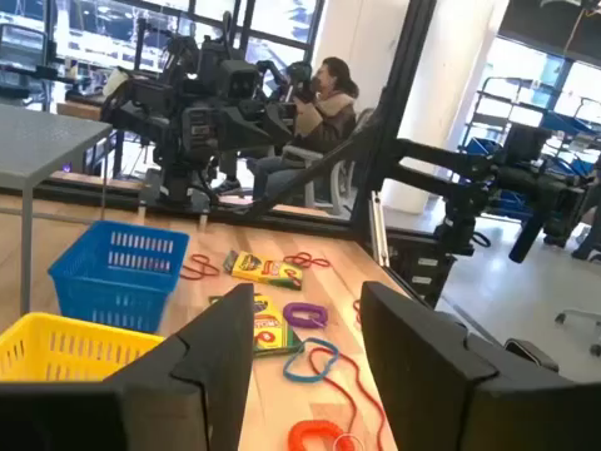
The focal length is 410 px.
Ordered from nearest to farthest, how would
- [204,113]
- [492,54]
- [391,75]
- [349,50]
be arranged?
1. [204,113]
2. [391,75]
3. [349,50]
4. [492,54]

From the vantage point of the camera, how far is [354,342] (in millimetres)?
473

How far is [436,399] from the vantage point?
2.72 inches

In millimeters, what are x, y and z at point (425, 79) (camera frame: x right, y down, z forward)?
(1201, -1417, 4022)

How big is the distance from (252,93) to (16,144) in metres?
0.321

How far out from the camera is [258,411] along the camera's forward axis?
334 mm

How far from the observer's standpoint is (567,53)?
4.326 m

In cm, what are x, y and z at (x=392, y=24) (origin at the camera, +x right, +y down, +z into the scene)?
(84.3, -185.9, 380.7)

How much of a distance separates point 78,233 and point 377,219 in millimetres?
515

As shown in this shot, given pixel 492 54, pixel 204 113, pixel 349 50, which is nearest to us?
pixel 204 113

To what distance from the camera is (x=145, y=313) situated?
1.225 ft

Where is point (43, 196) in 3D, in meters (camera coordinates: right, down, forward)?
(-0.435, -0.050, 0.655)

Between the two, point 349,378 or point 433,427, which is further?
point 349,378

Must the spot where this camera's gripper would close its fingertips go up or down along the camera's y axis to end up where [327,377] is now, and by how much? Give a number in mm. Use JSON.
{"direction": "down", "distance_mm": 130}

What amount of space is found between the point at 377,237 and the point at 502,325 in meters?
2.296

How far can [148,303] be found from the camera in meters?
0.369

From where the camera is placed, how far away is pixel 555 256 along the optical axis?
4656mm

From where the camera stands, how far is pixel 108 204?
2.248 ft

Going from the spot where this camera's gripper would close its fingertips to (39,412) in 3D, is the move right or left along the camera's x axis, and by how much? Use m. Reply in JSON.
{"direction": "left", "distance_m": 0.026}

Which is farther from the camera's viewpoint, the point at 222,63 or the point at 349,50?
the point at 349,50

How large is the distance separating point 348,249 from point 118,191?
44.3cm

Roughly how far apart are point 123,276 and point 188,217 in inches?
10.18

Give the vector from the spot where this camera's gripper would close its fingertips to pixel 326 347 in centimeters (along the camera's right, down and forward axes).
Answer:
(2.4, 11.4, 33.7)

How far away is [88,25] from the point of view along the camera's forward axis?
324.5 centimetres

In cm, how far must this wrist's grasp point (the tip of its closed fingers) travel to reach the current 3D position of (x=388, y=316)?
2.7

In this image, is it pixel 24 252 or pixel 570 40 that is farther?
pixel 570 40

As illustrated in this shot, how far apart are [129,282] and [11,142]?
200 millimetres
